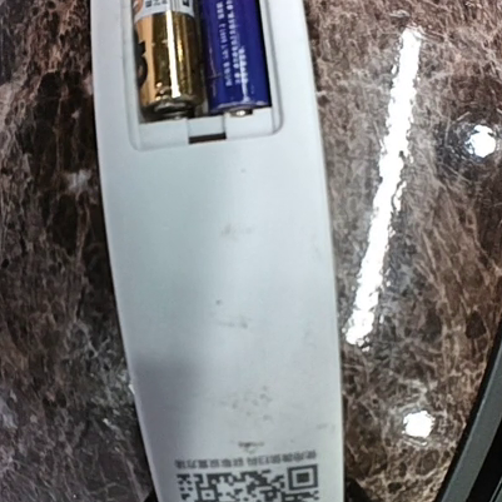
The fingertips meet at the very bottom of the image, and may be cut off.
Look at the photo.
Quick one: lateral offset from the jaws to the remote at <232, 321> in centimeters? Tell me briefly.
Answer:
About 0.5cm to the left.
Which way, up or down in the wrist camera picture, should the jaws move so they point straight at the remote at <232, 321>? Tell me briefly.
Answer:
Up, in its own frame.
What's the distance from my viewpoint to the remote at <232, 321> in centimeters? Tell me briefly.
Answer:
Roughly 6.6cm from the viewpoint.
